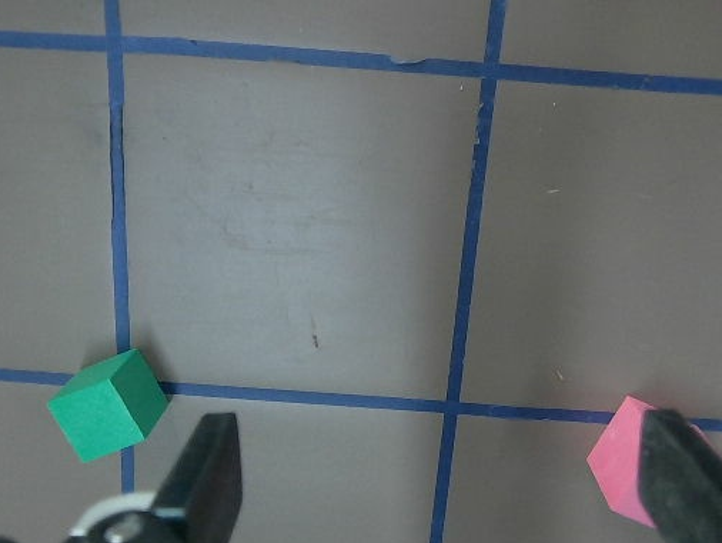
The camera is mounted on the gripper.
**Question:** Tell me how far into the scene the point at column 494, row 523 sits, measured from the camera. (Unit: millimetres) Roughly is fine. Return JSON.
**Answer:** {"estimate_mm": 513}

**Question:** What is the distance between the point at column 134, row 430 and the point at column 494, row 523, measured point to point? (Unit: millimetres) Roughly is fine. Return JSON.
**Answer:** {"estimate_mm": 275}

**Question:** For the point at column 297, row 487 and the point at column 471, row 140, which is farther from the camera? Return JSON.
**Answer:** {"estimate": "point at column 297, row 487"}

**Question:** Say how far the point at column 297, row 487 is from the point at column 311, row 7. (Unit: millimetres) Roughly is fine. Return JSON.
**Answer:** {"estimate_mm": 343}

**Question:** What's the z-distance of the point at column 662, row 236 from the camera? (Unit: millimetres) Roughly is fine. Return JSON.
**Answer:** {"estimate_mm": 442}

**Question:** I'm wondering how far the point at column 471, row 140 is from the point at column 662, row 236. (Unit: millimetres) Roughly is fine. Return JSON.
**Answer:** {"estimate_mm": 146}

